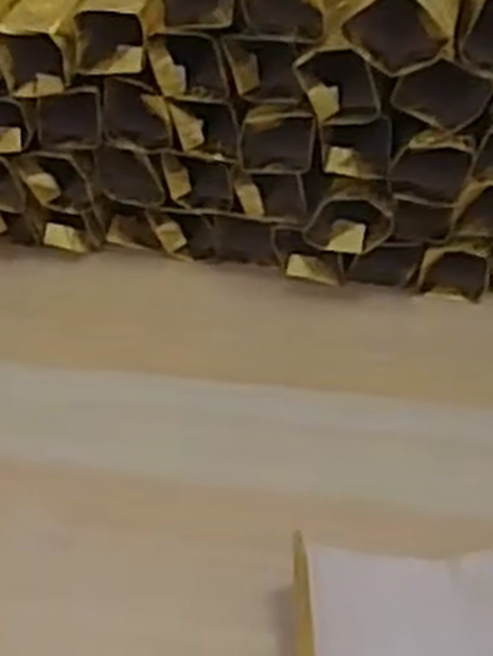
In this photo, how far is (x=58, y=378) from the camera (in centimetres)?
43.0

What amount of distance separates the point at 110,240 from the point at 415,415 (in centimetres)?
16.5

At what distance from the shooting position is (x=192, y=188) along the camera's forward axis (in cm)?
45.5

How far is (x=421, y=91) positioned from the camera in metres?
0.413

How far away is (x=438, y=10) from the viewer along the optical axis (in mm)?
367

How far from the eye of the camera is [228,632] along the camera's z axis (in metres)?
0.336

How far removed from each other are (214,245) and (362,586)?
0.599ft

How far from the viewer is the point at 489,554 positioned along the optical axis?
1.142ft

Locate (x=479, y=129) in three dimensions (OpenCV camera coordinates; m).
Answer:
(0.090, -0.077, 0.402)

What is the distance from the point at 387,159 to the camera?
16.38 inches

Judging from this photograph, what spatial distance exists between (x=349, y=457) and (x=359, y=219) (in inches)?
4.00

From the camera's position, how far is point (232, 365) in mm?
443

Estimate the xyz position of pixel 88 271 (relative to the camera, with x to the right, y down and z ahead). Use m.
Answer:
(-0.072, -0.026, 0.472)

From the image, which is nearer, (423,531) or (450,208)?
(423,531)

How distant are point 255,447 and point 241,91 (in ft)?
0.463

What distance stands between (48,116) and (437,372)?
0.642 feet

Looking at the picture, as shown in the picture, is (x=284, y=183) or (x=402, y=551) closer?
(x=402, y=551)

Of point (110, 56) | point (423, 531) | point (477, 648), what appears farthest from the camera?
point (110, 56)

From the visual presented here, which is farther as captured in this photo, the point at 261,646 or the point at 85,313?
the point at 85,313

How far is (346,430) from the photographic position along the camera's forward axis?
16.01 inches

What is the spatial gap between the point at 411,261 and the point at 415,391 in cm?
5.7

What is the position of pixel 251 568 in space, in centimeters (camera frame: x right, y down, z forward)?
(0.2, 8.0, 35.3)

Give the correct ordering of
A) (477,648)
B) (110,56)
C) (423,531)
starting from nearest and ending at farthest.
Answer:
(477,648), (423,531), (110,56)
